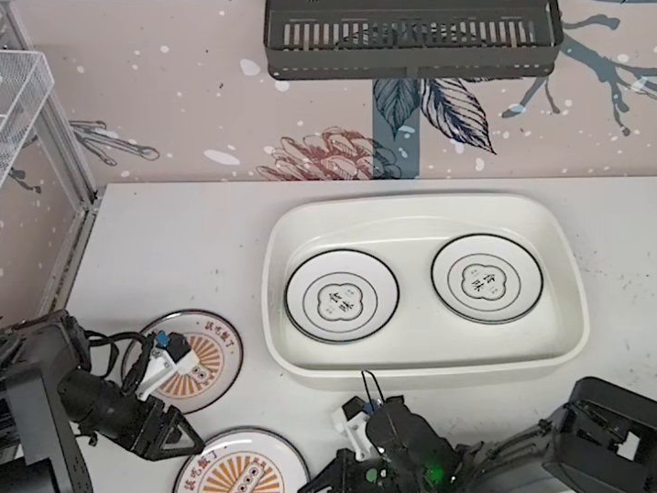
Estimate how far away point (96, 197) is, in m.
1.259
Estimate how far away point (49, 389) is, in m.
0.515
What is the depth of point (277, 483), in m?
0.883
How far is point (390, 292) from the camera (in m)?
1.054
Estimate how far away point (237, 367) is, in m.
0.984
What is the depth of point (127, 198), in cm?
124.4
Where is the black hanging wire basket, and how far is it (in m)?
(368, 28), 1.080 m
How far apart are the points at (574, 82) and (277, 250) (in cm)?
56.9
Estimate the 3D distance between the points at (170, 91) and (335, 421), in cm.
61.6
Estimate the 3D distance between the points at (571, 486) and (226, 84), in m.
0.852
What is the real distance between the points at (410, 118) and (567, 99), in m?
0.271
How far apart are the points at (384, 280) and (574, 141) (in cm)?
45.0
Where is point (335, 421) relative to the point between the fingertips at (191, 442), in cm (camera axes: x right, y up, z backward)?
18.8, 2.2, -1.5
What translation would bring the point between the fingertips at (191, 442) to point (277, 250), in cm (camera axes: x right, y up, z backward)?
8.8, 24.9, -17.7
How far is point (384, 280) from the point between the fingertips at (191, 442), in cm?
38.3
